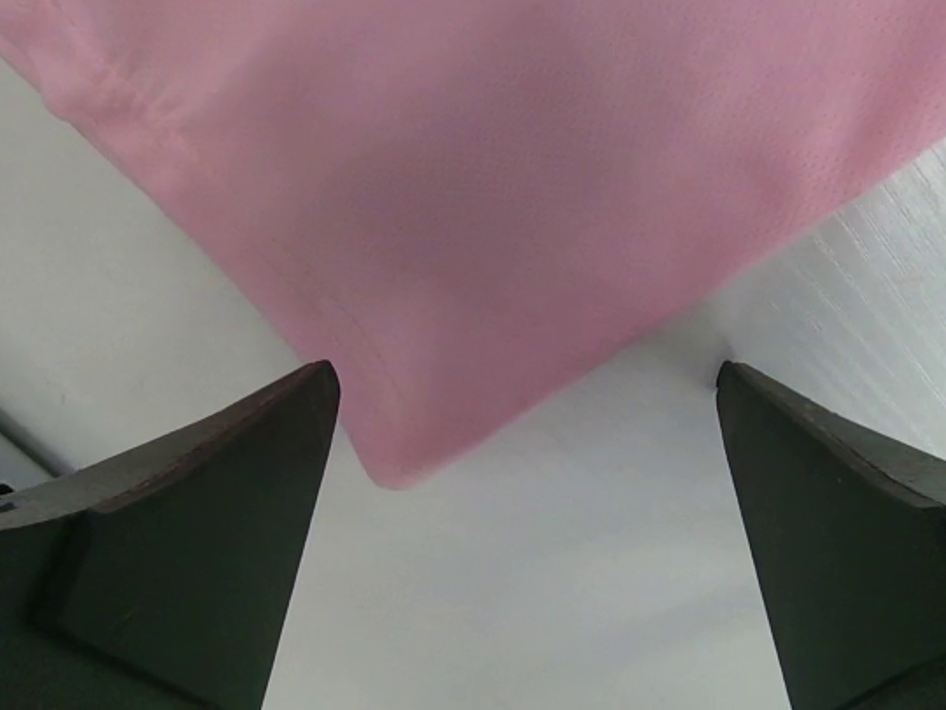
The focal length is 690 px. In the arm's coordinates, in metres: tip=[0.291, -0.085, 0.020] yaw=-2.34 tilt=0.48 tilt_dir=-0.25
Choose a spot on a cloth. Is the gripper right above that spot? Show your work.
Cloth: at (475, 118)
Where the gripper would land: (531, 362)
Offset right in the picture: about -0.010 m
Offset up in the picture: about 0.055 m
Picture right, in the arm's axes = (cos(yaw), sin(yaw)) = (cos(-2.34), sin(-2.34)) = (-0.696, -0.718)
Picture up, in the arm's axes = (-sin(yaw), cos(yaw)) = (0.718, -0.696)
Move = offset right * picture right + offset up * picture up = -0.010 * (-0.696, -0.718) + 0.055 * (0.718, -0.696) = (0.046, -0.031) m
Target = tip + move = (0.291, -0.085) + (0.046, -0.031) = (0.337, -0.116) m
Distance to move = sqrt(0.046^2 + (-0.031)^2) = 0.055 m
Lined up (within 0.02 m)? 0.055 >= 0.02, so no
